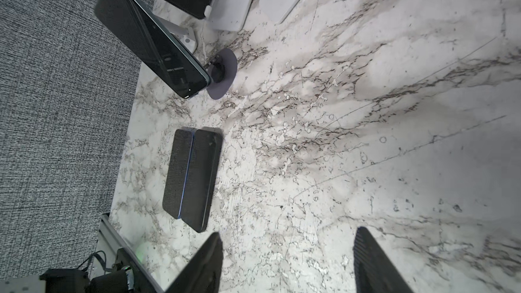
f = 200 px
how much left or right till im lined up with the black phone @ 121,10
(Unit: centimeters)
left 18.1 centimeters
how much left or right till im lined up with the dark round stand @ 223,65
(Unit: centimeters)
left 8.5 centimeters
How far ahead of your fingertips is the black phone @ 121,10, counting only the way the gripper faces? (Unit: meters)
0.213 meters
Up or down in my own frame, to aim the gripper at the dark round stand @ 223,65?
up
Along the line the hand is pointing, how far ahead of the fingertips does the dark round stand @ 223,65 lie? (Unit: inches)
11.5 inches
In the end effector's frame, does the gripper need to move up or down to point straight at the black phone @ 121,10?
up
